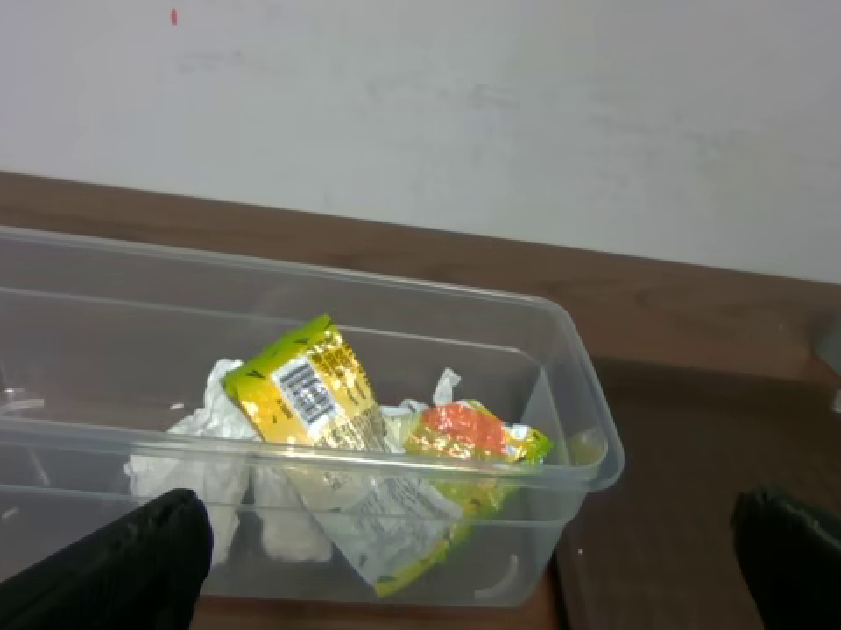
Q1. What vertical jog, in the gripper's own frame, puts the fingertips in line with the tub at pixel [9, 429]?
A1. down by 39 millimetres

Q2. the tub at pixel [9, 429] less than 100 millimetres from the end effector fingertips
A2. no

